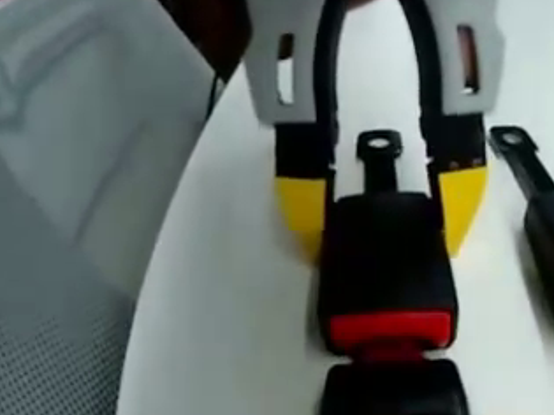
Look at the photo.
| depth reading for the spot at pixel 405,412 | 9.5 cm |
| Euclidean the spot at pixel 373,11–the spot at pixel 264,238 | 41.0 cm |
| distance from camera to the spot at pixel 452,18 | 10.8 cm |
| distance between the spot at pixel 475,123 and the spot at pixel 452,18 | 4.1 cm |
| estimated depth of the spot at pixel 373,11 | 45.6 cm |
